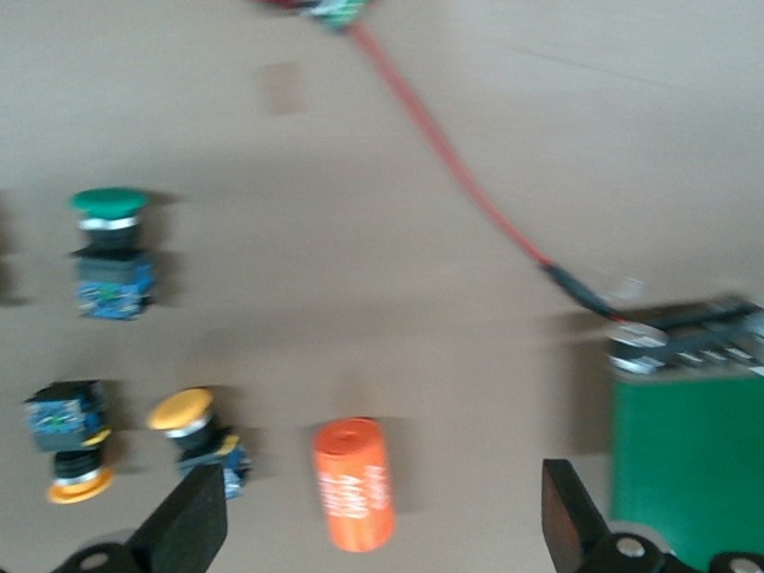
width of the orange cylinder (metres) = 0.050
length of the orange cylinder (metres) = 0.092
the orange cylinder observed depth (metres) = 0.355
